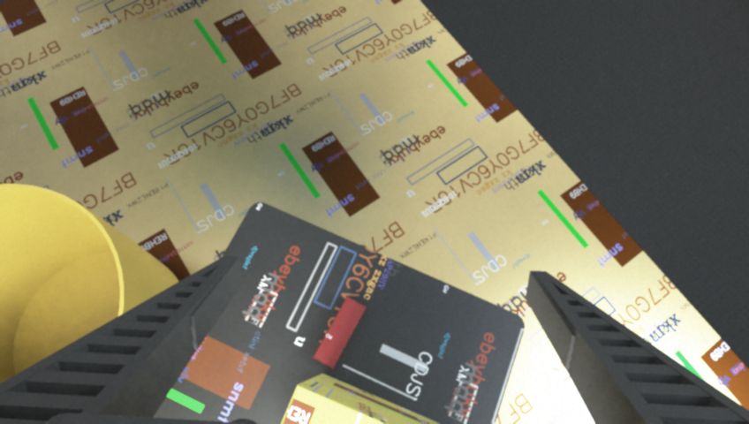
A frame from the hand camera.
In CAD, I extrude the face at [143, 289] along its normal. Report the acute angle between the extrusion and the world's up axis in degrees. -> 87°
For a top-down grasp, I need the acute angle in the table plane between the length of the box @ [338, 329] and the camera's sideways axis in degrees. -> 61°
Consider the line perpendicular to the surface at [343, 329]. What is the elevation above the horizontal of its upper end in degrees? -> 90°
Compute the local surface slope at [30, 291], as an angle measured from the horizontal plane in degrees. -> 83°
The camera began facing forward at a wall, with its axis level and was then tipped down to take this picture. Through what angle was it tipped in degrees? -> 71°
